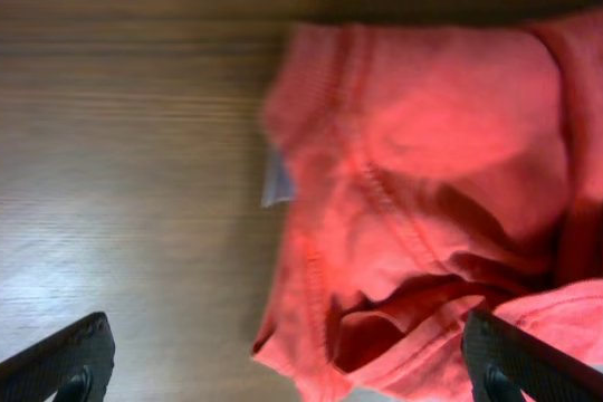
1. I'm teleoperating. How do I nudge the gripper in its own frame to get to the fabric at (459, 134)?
5.7 centimeters right, 3.9 centimeters up and 4.7 centimeters forward
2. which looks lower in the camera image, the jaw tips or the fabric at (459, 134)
the jaw tips
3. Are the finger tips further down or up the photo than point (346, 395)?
up
